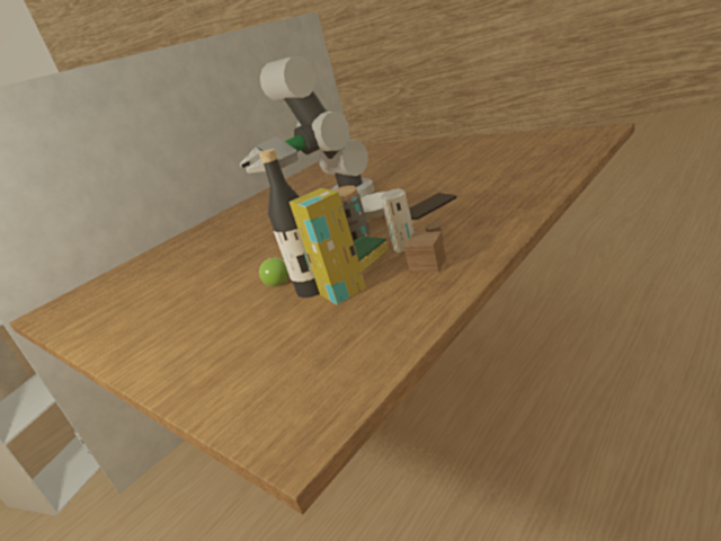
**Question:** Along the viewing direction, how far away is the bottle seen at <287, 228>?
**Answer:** Roughly 3 feet

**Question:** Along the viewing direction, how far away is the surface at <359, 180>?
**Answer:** Roughly 5 feet

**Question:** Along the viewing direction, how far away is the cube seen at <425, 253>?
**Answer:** Roughly 3 feet

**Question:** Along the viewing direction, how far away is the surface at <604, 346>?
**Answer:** Roughly 5 feet

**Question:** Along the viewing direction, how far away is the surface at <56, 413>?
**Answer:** Roughly 7 feet

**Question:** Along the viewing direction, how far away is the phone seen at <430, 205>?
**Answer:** Roughly 4 feet

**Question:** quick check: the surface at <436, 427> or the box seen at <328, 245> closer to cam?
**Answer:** The box seen at <328, 245>

